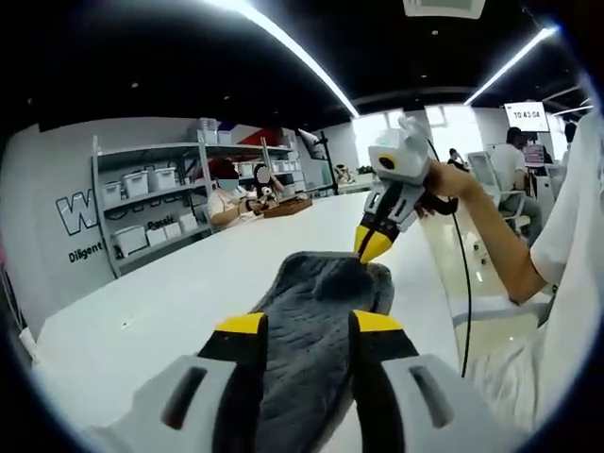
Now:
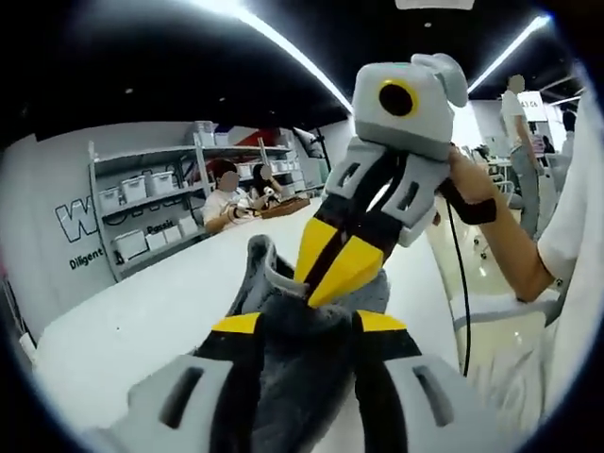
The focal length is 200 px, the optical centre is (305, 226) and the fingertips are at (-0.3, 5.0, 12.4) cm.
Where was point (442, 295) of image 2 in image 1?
[444, 294]
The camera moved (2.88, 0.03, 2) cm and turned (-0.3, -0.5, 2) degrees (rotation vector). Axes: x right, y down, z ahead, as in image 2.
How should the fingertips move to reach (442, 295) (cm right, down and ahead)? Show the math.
Same point in image 1: (444, 294)
Lens distortion: too large to triangulate
Estimated depth ≈ 21.6 cm
Right of the camera ≈ 18.9 cm
Down from the camera ≈ 9.7 cm
From the fingertips = (right, down, depth) - fingertips = (18.9, 9.7, 21.6) - (-0.3, 5.0, 12.4) = (19.2, 4.7, 9.2) cm
Between the fingers? no
